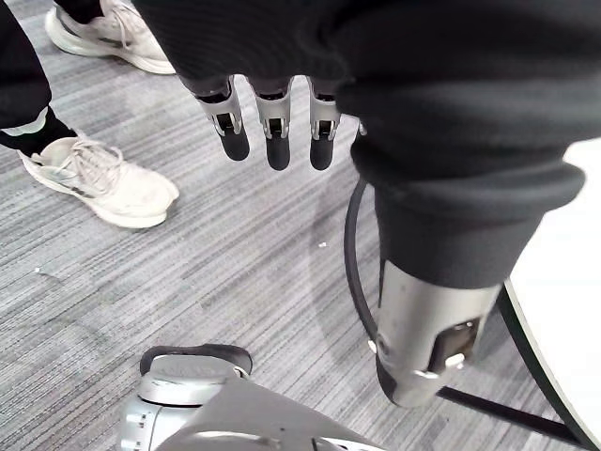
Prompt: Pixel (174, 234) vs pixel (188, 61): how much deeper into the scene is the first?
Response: My estimate is 45.1 centimeters.

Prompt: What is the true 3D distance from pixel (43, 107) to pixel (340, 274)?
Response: It comes to 54.8 centimeters.

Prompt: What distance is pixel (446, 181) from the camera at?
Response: The camera is 6.0 centimeters from pixel (446, 181).

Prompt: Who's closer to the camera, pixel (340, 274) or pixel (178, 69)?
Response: It's pixel (178, 69).

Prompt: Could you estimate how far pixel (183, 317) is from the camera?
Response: That's 50.6 centimeters.

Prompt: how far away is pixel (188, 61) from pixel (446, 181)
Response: roughly 7.9 centimeters

